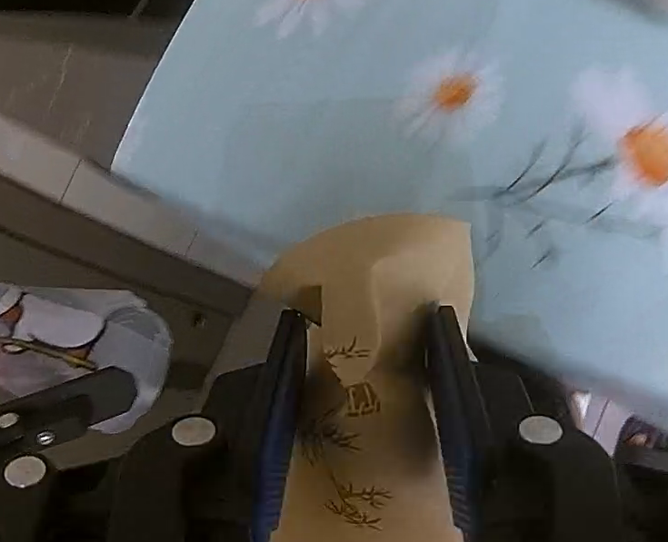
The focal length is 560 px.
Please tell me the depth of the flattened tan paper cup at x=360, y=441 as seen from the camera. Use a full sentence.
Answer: In this image, the depth of the flattened tan paper cup at x=360, y=441 is roughly 4.2 inches.
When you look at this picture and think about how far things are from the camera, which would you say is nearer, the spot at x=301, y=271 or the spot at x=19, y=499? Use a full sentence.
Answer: Of the spot at x=301, y=271 and the spot at x=19, y=499, the lower depth value goes to the spot at x=19, y=499.
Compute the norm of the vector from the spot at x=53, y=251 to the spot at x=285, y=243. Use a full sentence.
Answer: Measured point to point, the spot at x=53, y=251 and the spot at x=285, y=243 are 28.6 inches apart.
